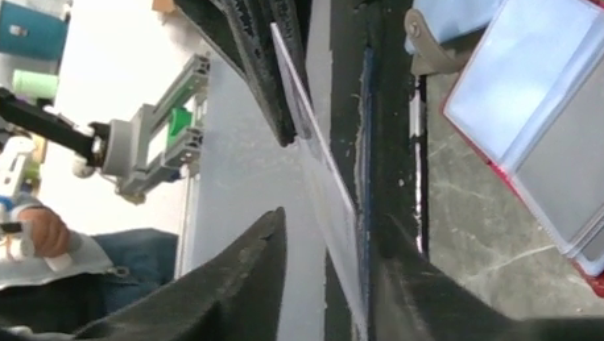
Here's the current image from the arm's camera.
The distance from the camera to the surface at [297, 207] comes out to 534 mm.
Of the two, the surface at [123, 13] and the surface at [178, 294], the farther is the surface at [123, 13].
From the lens, the surface at [416, 212] is about 379 mm away.
The estimated depth of the surface at [60, 281] from the camera is 1064 mm.
The 3D distance between the surface at [178, 294] and the surface at [60, 281] comes to 1069 mm.
Between the surface at [212, 238] and the surface at [178, 325], the one closer to the camera is the surface at [178, 325].
